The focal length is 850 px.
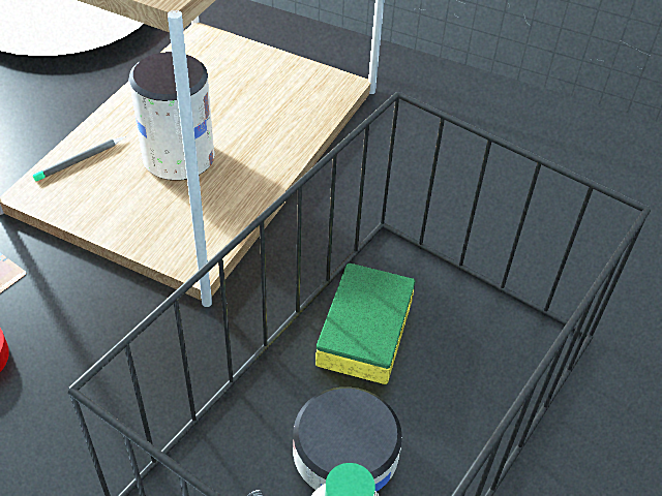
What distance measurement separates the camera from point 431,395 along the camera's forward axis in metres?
0.729

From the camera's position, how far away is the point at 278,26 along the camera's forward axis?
1086 millimetres

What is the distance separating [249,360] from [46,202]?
27.5 centimetres

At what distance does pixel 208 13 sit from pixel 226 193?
34.8 cm

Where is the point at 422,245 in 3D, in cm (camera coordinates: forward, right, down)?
(83.6, 9.0, -0.3)

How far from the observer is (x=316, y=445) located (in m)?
0.654

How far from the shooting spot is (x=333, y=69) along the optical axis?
100.3 centimetres

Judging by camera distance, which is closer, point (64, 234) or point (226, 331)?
point (226, 331)

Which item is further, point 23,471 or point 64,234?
point 64,234

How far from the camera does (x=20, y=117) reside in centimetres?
94.9

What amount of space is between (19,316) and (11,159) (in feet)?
0.703

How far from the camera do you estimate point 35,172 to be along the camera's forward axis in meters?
0.869

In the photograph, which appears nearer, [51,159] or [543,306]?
[543,306]

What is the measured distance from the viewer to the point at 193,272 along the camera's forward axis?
0.789 m

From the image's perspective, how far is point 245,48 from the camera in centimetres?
102.5

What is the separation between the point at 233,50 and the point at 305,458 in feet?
1.816

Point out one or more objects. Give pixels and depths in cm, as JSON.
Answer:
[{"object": "pen", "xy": [77, 158], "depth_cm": 87.5}, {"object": "can", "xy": [345, 435], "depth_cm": 66.1}, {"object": "sponge", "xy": [365, 323], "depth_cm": 73.8}]

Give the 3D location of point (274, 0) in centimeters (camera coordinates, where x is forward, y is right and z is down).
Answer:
(146.4, -9.7, -42.5)
